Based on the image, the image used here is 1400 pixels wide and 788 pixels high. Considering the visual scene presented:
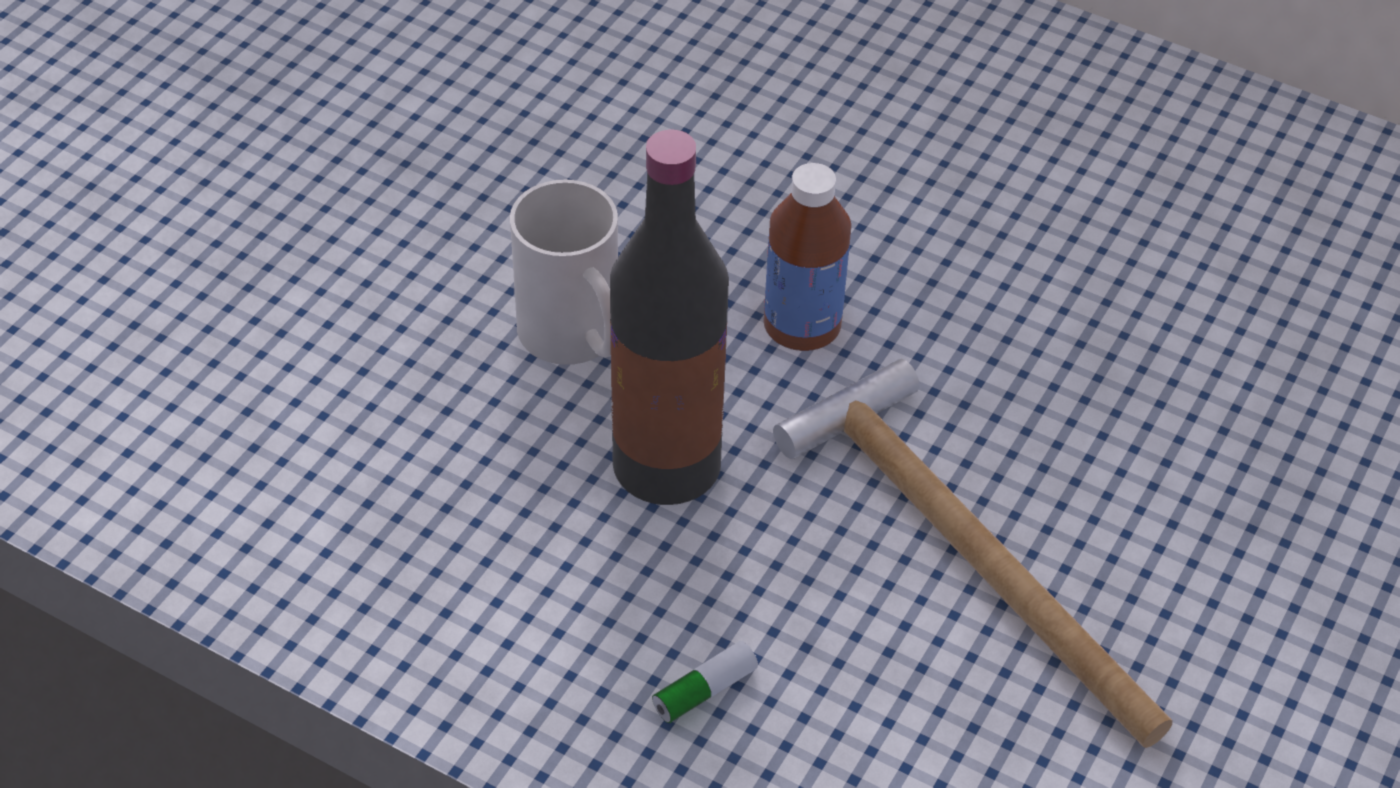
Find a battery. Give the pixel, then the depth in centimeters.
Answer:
[704, 681], 142.5 centimeters

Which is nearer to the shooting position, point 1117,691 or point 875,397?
point 1117,691

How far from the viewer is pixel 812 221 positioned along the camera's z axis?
1550 millimetres

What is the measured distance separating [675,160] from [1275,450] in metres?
0.524

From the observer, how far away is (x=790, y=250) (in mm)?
1562

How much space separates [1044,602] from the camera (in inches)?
57.61

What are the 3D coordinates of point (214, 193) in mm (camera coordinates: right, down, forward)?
(-375, -155, 1730)

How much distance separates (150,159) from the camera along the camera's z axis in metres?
1.753

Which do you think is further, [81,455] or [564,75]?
[564,75]

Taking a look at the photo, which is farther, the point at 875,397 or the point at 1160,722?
the point at 875,397

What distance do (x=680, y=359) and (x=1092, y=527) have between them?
323 millimetres

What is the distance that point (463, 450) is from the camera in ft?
5.148

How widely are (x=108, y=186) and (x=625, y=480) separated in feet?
1.642

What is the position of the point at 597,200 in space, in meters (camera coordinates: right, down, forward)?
(-0.073, -0.137, 1.585)

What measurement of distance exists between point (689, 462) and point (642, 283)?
0.167 meters

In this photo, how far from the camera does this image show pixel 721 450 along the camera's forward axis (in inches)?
61.00

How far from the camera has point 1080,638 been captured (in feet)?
4.742

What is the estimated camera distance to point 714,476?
5.081ft

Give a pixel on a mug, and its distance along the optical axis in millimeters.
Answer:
(564,282), 1557 millimeters
